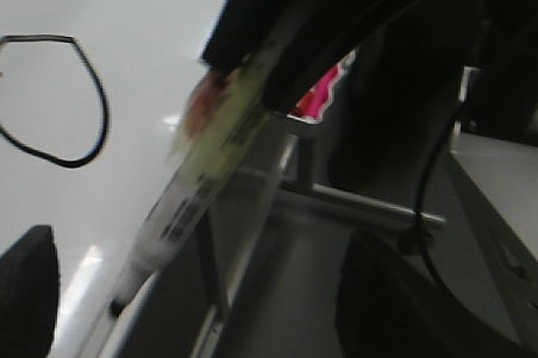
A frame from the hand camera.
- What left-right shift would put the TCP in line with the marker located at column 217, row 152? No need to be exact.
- right 6mm
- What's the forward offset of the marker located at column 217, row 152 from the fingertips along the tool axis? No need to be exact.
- 63mm
